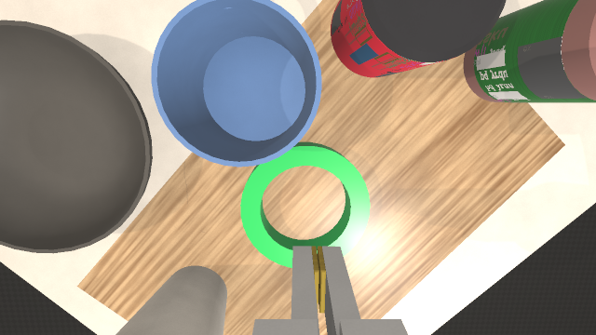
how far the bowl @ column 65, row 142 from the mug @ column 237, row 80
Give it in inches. 6.0
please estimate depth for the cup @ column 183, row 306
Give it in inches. 8.8
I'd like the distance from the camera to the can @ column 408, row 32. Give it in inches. 5.9
